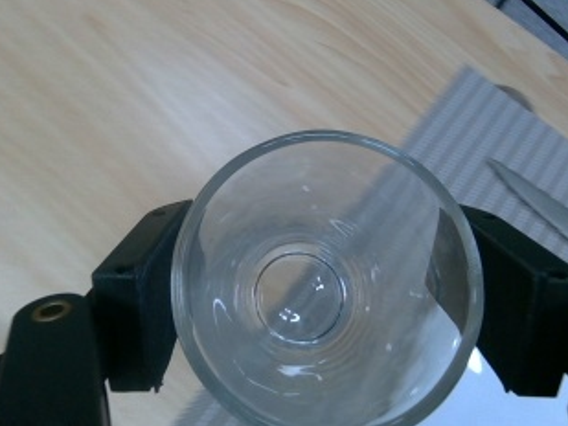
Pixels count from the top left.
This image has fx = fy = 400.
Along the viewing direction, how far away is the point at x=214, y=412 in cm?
22.5 centimeters.
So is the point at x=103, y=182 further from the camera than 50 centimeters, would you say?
No.
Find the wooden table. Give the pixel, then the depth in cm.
x=26, y=111, 25.7 centimeters
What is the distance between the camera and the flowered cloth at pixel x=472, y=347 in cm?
This image doesn't seem to have a flowered cloth in it.
